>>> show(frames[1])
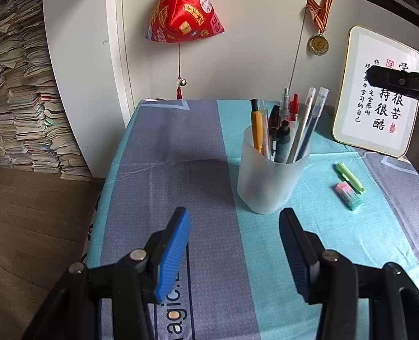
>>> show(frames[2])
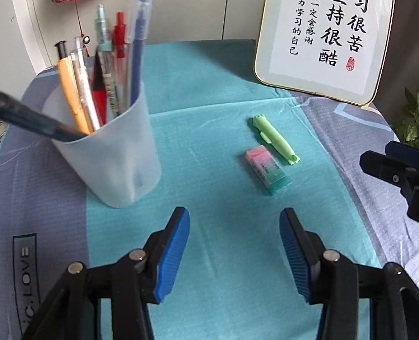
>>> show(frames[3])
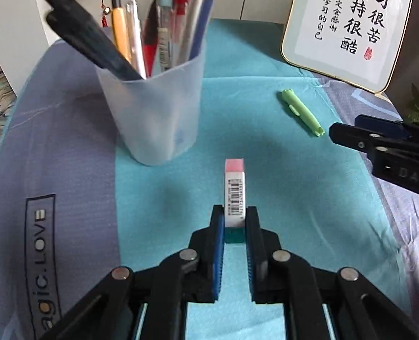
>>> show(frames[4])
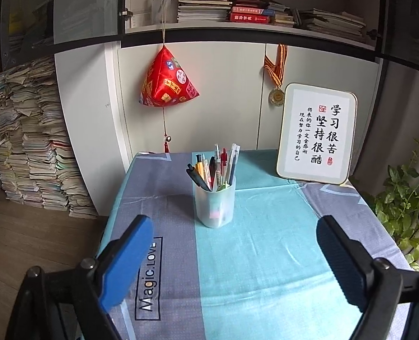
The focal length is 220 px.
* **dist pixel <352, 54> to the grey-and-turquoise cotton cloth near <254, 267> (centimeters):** 86.3
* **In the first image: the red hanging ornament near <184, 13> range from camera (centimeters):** 37.5
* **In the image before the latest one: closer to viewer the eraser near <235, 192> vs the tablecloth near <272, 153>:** eraser
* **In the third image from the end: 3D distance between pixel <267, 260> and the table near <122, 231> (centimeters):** 12.1
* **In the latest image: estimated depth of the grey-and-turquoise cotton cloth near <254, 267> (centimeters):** 33.7
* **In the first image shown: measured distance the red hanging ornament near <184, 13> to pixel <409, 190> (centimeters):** 57.6
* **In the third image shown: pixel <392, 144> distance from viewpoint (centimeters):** 11.0
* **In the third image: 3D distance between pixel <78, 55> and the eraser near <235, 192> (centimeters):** 31.4
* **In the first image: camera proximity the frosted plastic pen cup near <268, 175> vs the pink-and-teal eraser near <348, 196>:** frosted plastic pen cup
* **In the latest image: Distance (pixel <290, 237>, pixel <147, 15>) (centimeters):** 85.0
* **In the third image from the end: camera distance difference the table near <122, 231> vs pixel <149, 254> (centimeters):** 8.6
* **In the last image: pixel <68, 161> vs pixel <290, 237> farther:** pixel <68, 161>
